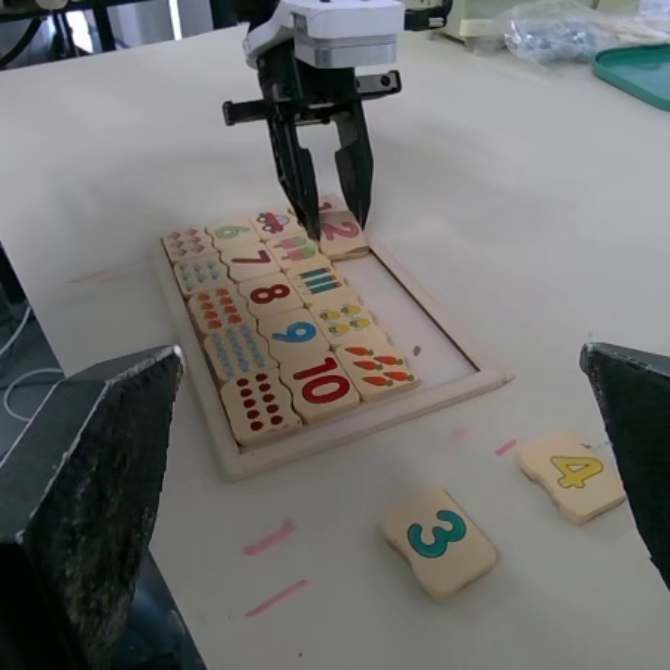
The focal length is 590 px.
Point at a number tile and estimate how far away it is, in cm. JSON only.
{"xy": [434, 535], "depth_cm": 20.2}
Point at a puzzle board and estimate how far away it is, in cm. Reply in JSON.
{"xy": [393, 322], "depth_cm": 29.6}
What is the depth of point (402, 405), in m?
0.25
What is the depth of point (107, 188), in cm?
42.8
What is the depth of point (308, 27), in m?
0.26
